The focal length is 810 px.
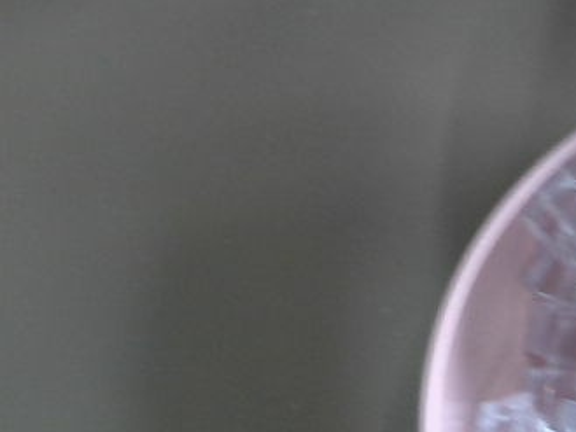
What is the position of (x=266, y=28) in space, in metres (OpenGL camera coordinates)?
(-0.008, 0.074, -0.318)

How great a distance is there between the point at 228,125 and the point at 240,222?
0.039 meters

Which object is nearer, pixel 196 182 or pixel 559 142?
pixel 559 142

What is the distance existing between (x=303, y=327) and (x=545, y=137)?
12.2cm

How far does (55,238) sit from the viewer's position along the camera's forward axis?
33.7 cm

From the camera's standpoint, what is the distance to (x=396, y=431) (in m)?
0.325

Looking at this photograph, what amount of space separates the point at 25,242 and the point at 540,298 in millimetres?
203

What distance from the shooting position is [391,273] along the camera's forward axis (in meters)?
0.320

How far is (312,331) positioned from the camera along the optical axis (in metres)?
0.326

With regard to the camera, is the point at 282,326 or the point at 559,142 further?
the point at 282,326

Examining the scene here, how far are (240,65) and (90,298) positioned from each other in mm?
111

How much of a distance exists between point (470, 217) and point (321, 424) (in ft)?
0.335

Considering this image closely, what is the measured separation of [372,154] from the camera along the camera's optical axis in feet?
1.038

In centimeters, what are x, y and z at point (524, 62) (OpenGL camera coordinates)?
(9.2, 6.0, -30.5)

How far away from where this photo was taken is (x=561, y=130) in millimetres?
305

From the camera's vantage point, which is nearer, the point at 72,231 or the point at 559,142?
the point at 559,142

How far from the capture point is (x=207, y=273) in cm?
33.0

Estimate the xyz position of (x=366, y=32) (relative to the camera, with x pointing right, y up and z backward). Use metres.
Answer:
(0.031, 0.072, -0.312)

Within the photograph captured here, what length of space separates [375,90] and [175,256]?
10.3cm

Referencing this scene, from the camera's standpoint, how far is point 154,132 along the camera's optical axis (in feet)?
1.075

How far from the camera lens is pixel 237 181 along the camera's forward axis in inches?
12.79
